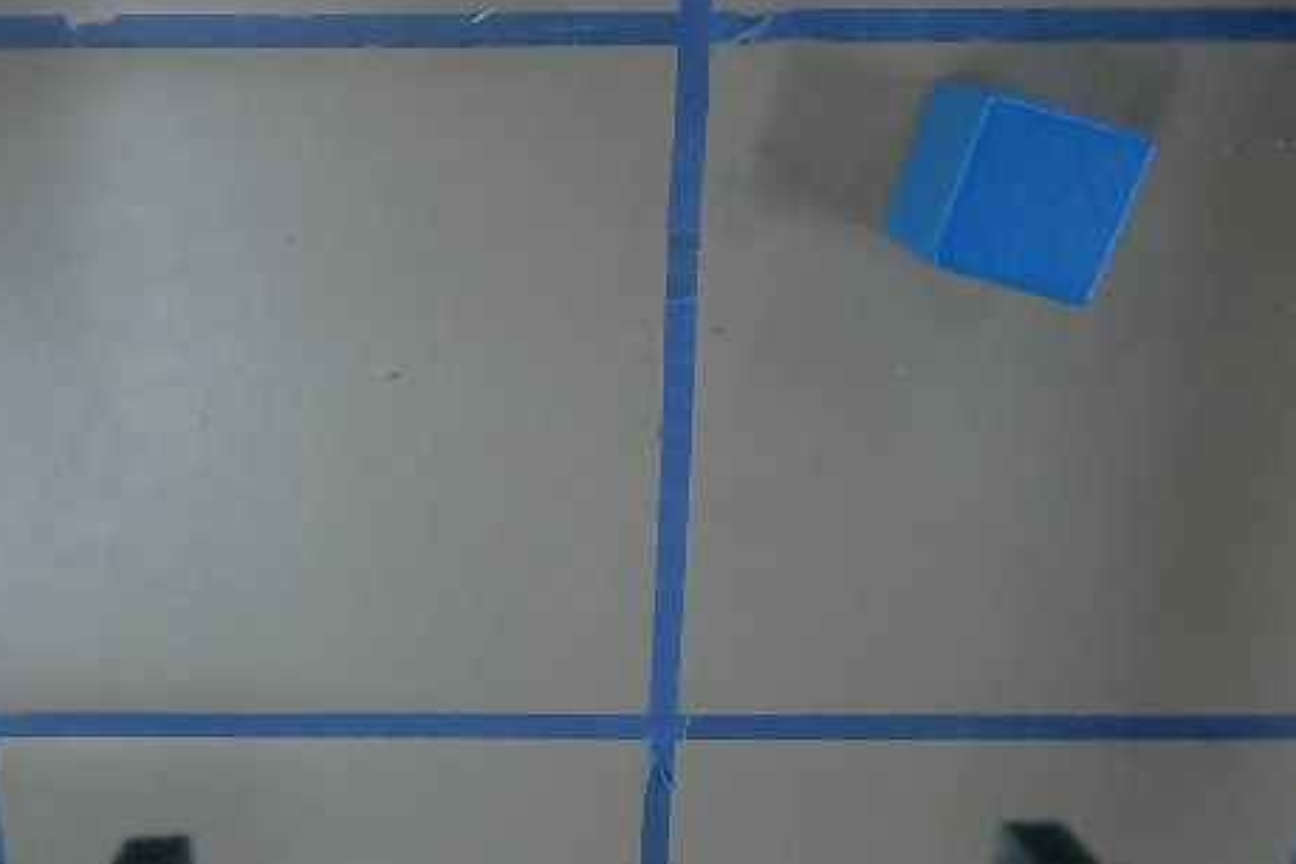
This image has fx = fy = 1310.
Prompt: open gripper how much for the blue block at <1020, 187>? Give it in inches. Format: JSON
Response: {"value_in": 2.5}

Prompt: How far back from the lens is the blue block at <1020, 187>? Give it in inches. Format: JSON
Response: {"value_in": 14.1}

